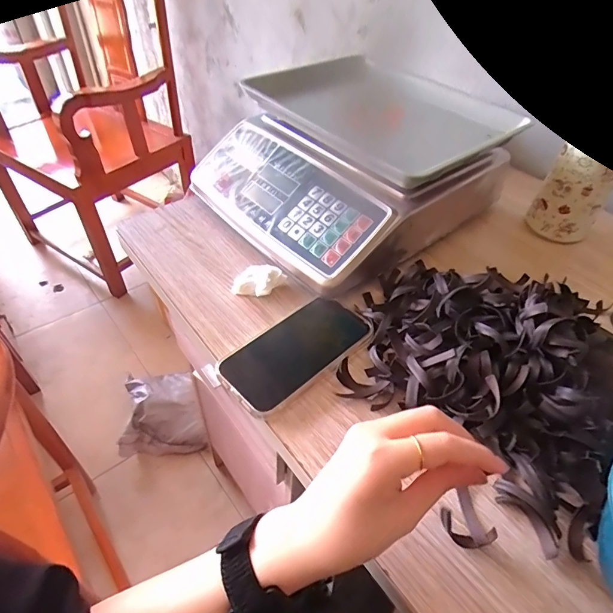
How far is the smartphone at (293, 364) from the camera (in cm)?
40.3
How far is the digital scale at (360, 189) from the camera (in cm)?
57.0
